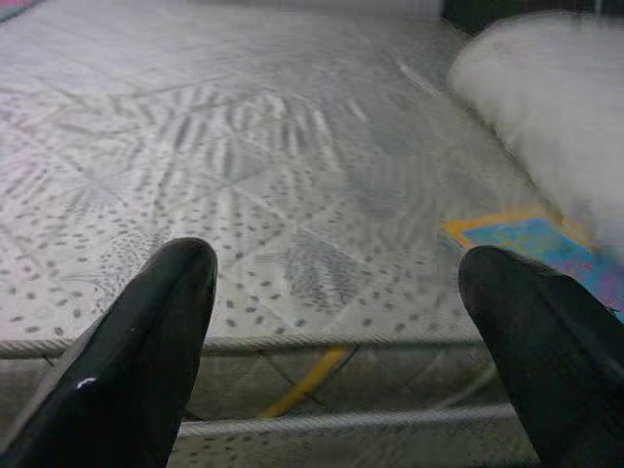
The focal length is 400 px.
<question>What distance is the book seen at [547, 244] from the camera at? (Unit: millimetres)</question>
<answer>Around 446 mm.</answer>
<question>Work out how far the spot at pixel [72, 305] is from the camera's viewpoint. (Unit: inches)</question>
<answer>That's 12.4 in.</answer>
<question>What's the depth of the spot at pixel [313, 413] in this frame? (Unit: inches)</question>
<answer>12.9 in or so.</answer>
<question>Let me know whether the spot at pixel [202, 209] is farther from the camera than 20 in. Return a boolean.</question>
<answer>false</answer>
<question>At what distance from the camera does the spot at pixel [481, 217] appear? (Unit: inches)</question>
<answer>18.7 in, roughly.</answer>
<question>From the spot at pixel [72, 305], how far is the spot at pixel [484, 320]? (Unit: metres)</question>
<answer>Roughly 0.327 m in a straight line.</answer>
